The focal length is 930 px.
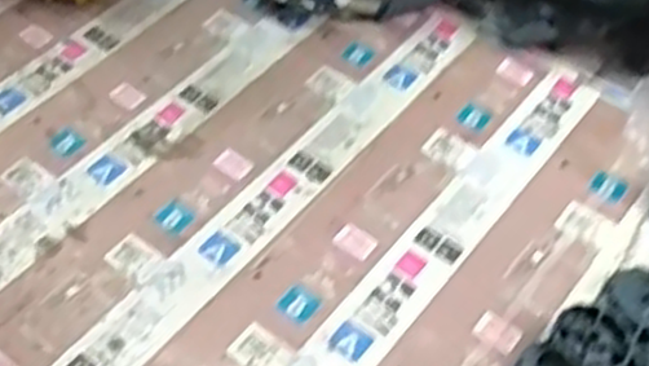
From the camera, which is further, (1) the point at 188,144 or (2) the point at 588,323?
(1) the point at 188,144

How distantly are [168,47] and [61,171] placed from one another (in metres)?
0.132

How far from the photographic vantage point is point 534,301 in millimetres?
532

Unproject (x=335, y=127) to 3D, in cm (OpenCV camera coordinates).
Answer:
(0.7, -3.7, 61.2)

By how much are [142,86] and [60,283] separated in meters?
0.165

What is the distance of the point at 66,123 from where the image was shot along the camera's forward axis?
0.603 m

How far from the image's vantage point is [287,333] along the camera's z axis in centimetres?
51.1

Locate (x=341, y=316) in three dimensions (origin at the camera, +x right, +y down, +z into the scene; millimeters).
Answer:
(9, 74, 520)

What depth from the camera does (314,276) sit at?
21.08 inches

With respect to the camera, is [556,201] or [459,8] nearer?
[556,201]

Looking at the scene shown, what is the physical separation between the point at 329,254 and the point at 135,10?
26.1 cm

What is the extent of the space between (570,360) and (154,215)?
250mm

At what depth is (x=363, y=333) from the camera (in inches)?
20.22

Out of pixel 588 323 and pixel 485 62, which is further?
pixel 485 62

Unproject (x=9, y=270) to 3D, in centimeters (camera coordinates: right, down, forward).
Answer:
(-18.2, 5.1, 52.7)

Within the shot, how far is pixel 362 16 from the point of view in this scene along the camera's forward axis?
27.13 inches

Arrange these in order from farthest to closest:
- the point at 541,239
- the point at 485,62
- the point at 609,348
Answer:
the point at 485,62
the point at 541,239
the point at 609,348

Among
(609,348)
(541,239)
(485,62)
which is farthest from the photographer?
(485,62)

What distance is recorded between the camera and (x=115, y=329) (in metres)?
0.505

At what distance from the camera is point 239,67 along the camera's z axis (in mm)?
644

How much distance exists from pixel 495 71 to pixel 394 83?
2.79 inches

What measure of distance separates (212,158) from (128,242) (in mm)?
82

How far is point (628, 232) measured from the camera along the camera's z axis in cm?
56.8
